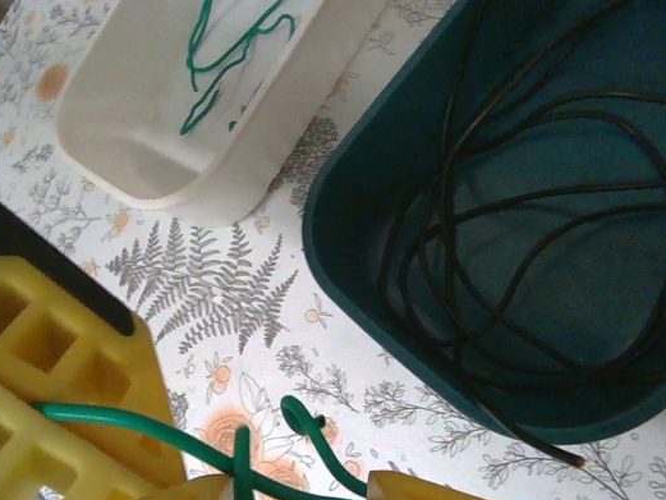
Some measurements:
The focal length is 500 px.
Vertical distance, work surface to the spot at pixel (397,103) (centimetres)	5.9
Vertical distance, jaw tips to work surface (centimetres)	16.9
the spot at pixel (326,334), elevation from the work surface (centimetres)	0.0
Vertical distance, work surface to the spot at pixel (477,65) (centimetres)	2.9
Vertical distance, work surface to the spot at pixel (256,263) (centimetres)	0.0
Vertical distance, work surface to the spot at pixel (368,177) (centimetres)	3.9
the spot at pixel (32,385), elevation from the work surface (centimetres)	20.0
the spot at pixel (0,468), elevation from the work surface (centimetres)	20.4
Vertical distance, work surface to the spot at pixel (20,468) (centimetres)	20.1
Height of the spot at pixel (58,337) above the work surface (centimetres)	19.4
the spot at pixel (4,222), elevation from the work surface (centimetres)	20.6
